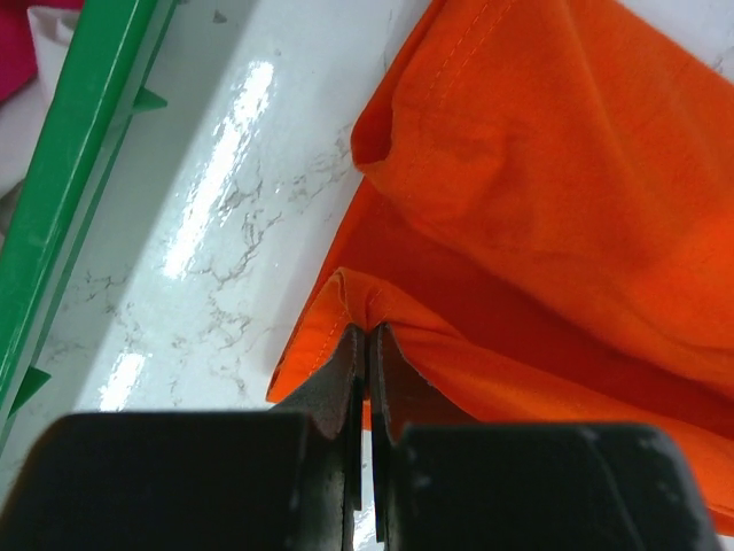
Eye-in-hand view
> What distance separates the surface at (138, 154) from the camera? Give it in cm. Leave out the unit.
16.1
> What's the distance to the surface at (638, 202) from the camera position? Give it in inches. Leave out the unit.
6.8
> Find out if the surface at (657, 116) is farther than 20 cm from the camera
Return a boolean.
false
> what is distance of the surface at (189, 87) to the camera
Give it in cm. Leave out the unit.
15.3
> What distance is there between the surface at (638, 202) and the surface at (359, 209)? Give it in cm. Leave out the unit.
10.7
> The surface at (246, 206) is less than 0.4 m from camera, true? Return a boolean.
true
